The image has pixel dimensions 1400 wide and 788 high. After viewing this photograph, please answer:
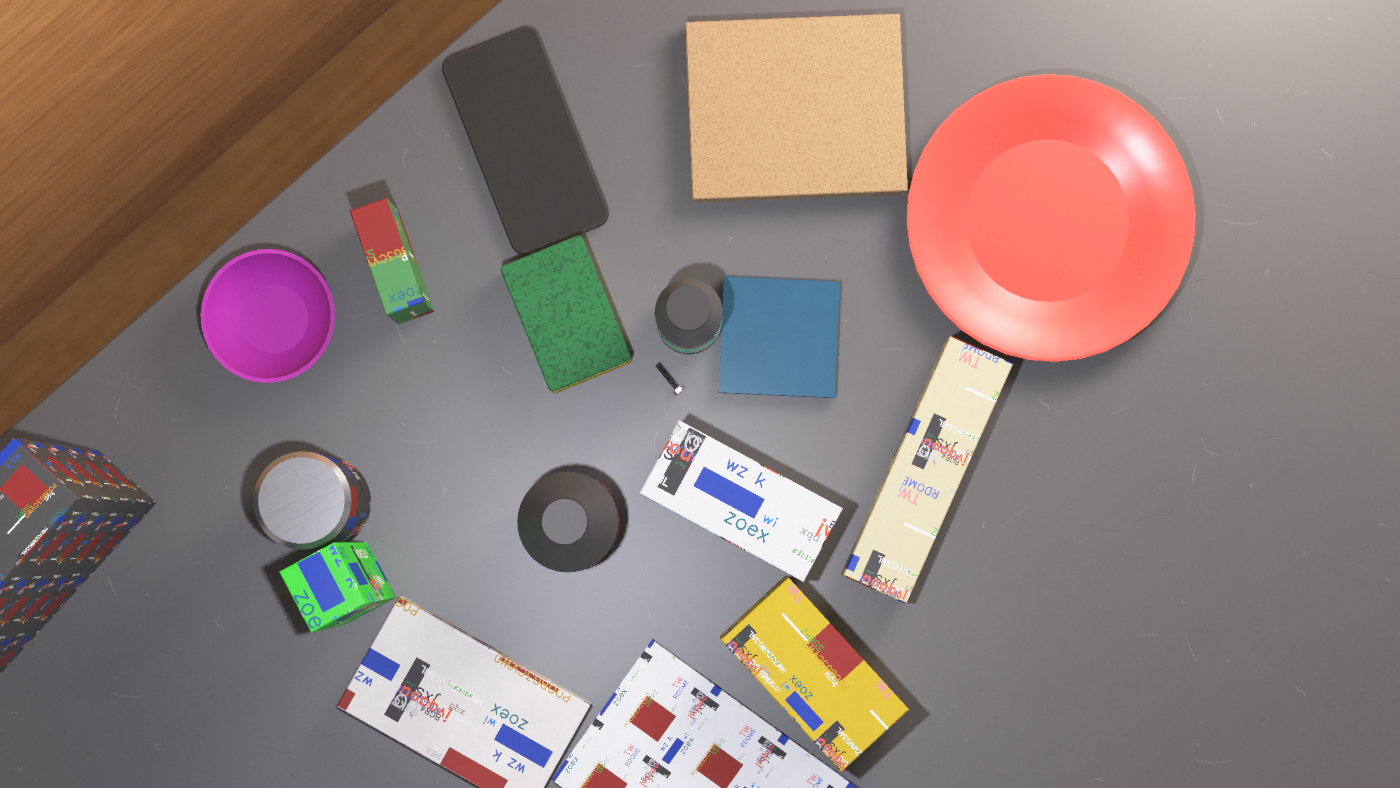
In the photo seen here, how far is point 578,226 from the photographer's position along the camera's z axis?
1958 millimetres

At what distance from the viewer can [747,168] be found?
194.8 cm

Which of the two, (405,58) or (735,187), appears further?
(405,58)

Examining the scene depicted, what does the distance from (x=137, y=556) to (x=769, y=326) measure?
48.1 cm

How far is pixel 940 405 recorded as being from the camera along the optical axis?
75.64 inches

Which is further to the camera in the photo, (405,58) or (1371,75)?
(405,58)

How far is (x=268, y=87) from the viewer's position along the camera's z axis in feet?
8.429

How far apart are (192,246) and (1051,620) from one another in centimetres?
106.2

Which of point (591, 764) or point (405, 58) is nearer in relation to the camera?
point (591, 764)

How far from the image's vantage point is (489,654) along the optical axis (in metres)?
1.923

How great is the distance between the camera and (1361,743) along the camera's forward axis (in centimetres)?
194.8

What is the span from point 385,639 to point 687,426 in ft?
0.864

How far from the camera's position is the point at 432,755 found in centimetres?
191.9

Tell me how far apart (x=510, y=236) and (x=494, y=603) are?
0.263 metres

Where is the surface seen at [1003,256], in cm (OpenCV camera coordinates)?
(21.8, -9.9, 196.2)

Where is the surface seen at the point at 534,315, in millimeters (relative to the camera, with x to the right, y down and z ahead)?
(-117, -55, 1931)

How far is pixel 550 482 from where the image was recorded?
184.9 cm

